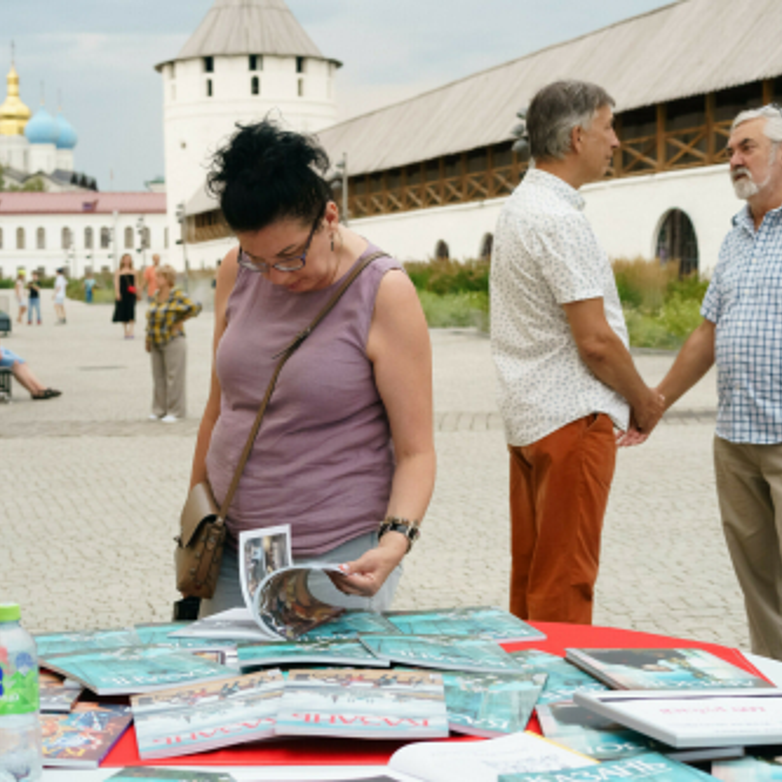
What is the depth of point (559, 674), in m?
2.330
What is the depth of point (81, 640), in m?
2.531
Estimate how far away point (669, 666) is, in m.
2.309
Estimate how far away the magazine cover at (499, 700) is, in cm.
215.0
